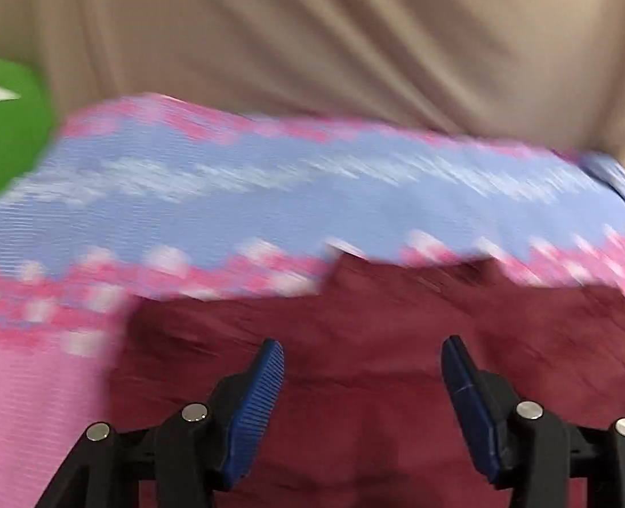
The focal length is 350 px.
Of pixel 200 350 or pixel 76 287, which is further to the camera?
pixel 76 287

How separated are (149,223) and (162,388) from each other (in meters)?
0.230

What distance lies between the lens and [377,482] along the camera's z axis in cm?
16.8

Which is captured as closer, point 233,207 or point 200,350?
point 200,350

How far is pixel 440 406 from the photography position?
0.692ft

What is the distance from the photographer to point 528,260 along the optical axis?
38.8cm

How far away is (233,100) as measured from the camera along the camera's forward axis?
21.15 inches

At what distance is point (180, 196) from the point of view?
423 millimetres

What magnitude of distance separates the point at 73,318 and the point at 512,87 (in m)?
0.735

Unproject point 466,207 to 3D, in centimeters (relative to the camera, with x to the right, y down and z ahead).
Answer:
(21.0, -6.5, 44.6)

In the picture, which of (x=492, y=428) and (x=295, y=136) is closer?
(x=492, y=428)

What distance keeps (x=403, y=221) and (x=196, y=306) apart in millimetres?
268

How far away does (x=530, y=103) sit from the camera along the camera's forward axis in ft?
1.763

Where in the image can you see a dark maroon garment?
(391, 393)

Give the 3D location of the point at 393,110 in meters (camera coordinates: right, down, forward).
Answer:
(0.136, -0.252, 0.562)

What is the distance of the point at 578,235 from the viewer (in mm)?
429

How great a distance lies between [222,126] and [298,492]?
0.508 meters

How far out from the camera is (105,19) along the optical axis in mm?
399
